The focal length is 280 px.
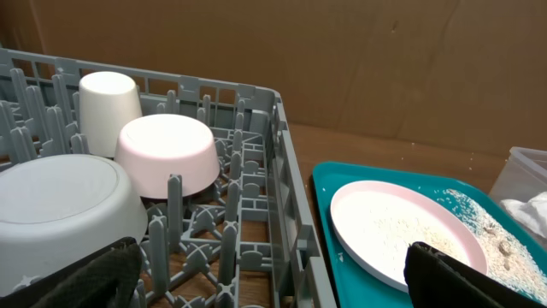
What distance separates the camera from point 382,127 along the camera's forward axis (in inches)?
25.16

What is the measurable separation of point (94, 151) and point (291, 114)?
398 millimetres

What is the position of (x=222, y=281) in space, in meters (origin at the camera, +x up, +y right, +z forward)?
(-0.106, -0.043, 0.231)

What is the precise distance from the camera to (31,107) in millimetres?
366

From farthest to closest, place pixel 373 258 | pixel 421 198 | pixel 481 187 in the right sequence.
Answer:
pixel 481 187
pixel 421 198
pixel 373 258

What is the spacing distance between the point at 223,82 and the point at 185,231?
0.869ft

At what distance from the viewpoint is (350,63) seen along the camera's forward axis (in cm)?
56.2

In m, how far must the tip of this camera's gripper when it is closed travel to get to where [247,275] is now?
0.20

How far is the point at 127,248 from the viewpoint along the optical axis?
0.09 meters

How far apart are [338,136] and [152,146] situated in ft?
1.41

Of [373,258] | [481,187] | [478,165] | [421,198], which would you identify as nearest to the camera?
[373,258]

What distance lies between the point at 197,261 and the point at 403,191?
1.036ft

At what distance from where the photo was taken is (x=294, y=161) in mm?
285

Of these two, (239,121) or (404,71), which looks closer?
(239,121)

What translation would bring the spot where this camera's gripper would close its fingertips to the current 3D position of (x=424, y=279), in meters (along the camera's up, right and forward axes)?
(-0.004, 0.047, -0.011)

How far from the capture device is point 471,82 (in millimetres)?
582

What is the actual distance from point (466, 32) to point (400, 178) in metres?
0.32

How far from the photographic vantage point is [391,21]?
52.1 centimetres

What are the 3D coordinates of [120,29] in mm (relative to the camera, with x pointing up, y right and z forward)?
(249, -307, 548)

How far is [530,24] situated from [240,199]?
0.64 metres

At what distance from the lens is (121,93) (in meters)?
0.31

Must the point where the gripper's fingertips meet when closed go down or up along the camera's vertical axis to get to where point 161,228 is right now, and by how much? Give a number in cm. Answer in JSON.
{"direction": "down", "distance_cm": 2.2}

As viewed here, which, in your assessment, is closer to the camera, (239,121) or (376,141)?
(239,121)

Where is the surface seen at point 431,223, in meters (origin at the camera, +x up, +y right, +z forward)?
(-0.095, 0.217, 0.381)

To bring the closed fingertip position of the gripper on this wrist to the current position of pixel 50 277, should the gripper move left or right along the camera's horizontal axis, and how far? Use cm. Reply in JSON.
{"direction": "left", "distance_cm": 5.1}

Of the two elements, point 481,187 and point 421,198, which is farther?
point 481,187

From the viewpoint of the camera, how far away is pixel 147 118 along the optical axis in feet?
1.05
